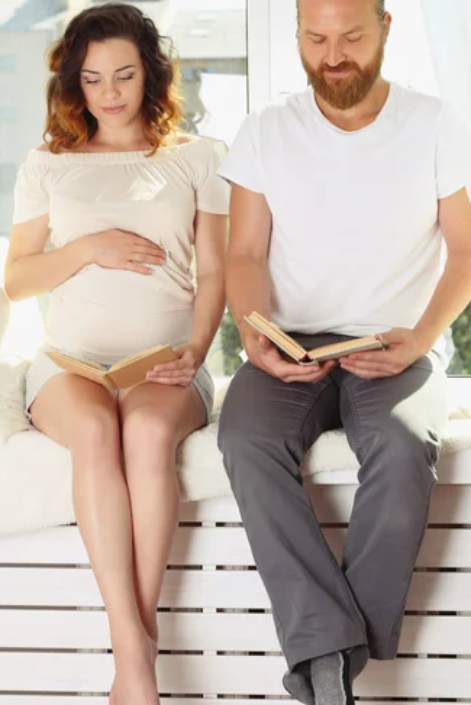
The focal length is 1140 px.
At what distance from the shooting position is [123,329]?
2.36 meters

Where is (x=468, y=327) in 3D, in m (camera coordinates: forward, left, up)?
(2.94, -0.60, 0.06)

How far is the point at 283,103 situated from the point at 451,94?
0.35 meters

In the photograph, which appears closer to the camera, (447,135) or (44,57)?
(447,135)

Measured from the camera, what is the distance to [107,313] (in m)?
2.37

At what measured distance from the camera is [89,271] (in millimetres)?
2393

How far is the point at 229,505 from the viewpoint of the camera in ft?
7.09

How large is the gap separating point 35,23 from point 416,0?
3.17 ft

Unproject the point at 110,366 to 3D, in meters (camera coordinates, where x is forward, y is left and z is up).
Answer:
(2.25, 0.24, -0.03)

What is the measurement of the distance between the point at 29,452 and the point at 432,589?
802 millimetres

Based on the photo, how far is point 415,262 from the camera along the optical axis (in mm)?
2304

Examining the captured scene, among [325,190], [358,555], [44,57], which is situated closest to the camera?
[358,555]

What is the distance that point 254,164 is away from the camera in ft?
7.69

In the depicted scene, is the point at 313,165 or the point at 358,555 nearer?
the point at 358,555

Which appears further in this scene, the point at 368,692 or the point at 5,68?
the point at 5,68

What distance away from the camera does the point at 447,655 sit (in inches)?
84.9

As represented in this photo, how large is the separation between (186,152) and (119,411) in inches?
24.5

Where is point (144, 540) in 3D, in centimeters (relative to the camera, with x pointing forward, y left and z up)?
(204, 16, -33)

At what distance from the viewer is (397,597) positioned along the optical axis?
1955mm

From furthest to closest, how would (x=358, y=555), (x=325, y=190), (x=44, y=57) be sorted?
1. (x=44, y=57)
2. (x=325, y=190)
3. (x=358, y=555)

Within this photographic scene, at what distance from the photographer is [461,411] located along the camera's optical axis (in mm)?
2349

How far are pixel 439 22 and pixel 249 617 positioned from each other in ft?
4.14

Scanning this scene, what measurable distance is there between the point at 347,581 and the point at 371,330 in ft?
1.83
